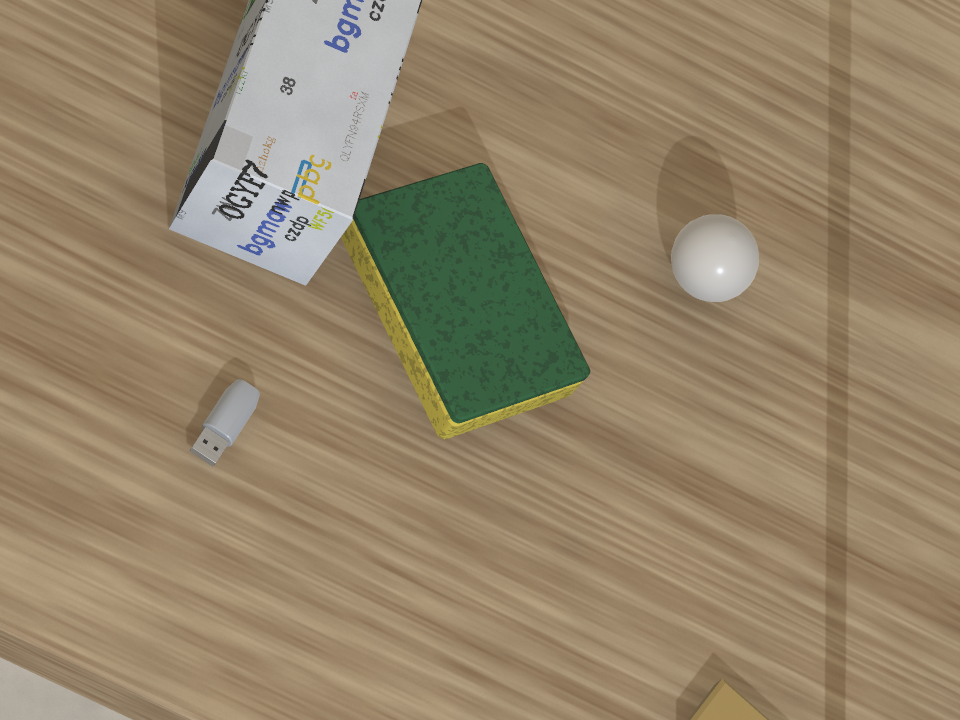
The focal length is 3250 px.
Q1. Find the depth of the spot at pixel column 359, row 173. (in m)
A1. About 1.37 m

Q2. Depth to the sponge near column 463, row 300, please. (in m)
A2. About 1.41 m

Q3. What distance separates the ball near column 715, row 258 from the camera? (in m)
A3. About 1.45 m

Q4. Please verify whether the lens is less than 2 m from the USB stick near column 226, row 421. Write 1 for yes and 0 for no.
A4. 1

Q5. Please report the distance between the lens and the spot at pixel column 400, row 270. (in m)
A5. About 1.40 m

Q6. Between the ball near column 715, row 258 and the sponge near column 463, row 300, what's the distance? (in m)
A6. About 0.12 m

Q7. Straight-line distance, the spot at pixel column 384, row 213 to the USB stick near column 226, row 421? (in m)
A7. About 0.12 m

